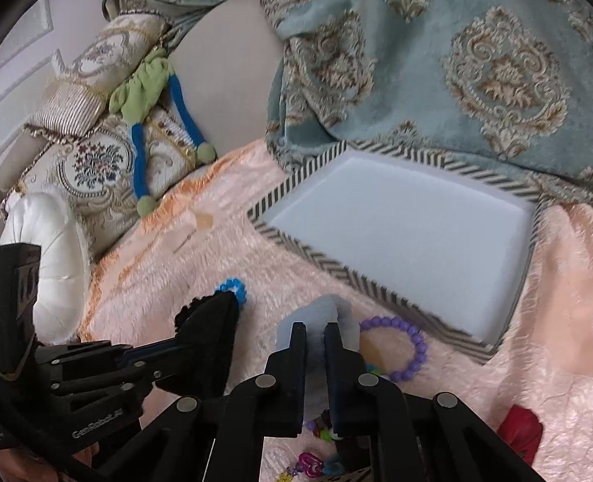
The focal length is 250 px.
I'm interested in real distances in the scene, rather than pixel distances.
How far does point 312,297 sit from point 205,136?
0.76 m

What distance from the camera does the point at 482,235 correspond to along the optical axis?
0.23m

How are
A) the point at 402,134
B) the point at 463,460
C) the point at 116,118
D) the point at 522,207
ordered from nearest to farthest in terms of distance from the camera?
the point at 463,460, the point at 522,207, the point at 402,134, the point at 116,118

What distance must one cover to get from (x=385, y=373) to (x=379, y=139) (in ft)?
1.23

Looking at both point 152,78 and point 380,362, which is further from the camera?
point 152,78

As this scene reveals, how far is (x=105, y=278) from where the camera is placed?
0.46 m

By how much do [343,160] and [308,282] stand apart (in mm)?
256

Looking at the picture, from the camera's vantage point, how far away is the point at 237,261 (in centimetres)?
33.2

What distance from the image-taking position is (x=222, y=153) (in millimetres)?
801

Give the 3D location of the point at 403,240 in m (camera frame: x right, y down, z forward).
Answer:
(0.119, -0.003, 0.267)

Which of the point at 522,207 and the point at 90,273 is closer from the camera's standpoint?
the point at 522,207

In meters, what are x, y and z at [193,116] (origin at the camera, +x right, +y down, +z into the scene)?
(-0.357, -0.437, 0.756)

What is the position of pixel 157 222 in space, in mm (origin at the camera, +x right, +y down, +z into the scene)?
(-322, -49, 525)

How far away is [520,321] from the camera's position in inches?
5.97

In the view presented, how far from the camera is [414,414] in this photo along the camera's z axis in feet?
0.18

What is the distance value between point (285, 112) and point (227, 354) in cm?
45.5

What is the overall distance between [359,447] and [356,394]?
101 mm

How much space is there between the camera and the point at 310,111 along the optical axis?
0.45 meters

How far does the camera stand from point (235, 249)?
35.4cm

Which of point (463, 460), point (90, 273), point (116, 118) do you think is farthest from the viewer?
point (116, 118)

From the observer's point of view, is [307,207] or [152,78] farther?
[152,78]

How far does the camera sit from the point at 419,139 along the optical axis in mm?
353

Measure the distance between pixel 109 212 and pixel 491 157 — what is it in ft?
2.85
